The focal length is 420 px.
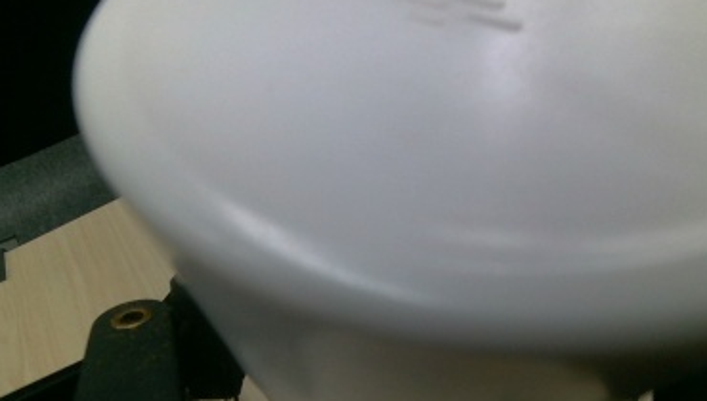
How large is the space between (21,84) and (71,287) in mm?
996

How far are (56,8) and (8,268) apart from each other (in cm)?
91.2

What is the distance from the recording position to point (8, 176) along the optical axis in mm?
1308

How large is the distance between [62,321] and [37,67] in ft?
3.346

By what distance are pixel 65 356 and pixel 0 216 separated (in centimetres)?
113.9

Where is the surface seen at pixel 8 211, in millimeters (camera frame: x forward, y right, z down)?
(1233, -1021, 31)

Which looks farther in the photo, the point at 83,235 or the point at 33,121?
the point at 33,121

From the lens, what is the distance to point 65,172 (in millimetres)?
1324

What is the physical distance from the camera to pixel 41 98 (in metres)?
1.167

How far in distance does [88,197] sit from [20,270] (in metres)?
0.947

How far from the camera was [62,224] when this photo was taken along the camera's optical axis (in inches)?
47.68

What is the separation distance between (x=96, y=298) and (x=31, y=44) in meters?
0.998

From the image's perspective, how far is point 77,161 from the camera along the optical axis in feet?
4.445

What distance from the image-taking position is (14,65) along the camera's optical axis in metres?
1.079

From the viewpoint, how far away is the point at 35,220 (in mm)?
1216

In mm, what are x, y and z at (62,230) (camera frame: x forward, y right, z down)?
(475, -333, 34)

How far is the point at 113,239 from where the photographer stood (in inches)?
18.29

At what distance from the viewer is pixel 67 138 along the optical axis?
1287 millimetres

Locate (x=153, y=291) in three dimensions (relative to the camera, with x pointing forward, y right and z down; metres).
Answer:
(0.425, -0.204, 0.093)
